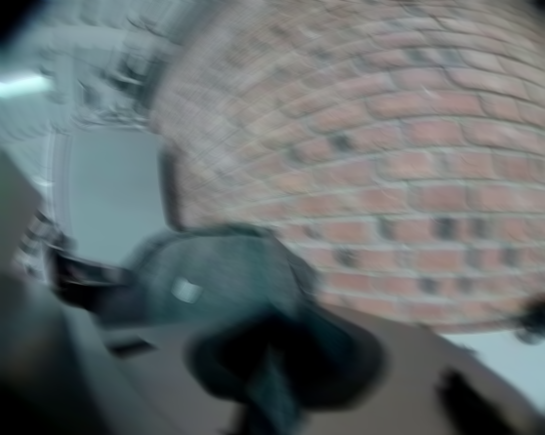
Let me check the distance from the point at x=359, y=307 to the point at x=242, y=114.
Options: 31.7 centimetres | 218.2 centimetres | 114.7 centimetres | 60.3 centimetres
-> 60.3 centimetres
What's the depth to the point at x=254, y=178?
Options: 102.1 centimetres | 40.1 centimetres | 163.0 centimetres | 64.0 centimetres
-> 40.1 centimetres
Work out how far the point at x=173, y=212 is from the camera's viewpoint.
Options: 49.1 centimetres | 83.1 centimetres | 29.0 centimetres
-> 83.1 centimetres
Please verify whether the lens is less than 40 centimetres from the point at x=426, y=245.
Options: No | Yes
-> Yes
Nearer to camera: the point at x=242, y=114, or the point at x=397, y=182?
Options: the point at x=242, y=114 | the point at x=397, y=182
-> the point at x=397, y=182
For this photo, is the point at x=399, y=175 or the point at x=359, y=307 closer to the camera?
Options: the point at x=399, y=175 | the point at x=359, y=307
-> the point at x=399, y=175
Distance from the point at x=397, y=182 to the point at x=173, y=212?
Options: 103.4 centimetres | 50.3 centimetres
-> 103.4 centimetres
